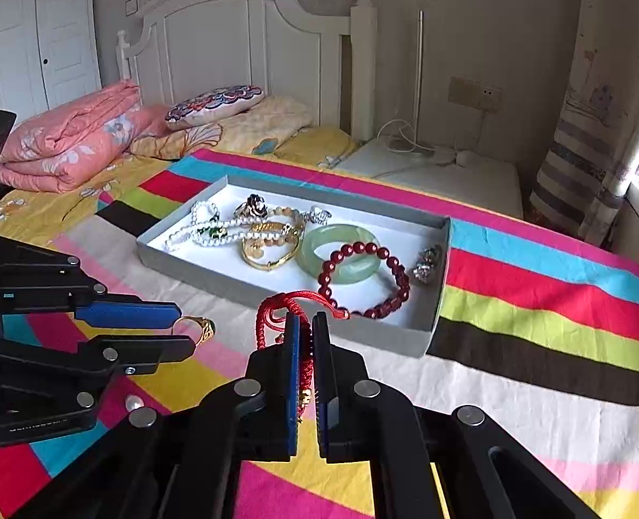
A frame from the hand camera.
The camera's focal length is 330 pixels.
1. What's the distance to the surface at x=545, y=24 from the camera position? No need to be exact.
~645 mm
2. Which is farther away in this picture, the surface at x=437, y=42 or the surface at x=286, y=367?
the surface at x=437, y=42
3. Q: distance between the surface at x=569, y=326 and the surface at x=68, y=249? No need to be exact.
~588 mm
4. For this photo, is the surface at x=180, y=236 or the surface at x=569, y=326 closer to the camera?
the surface at x=569, y=326
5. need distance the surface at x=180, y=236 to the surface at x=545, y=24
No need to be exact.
~1146 mm
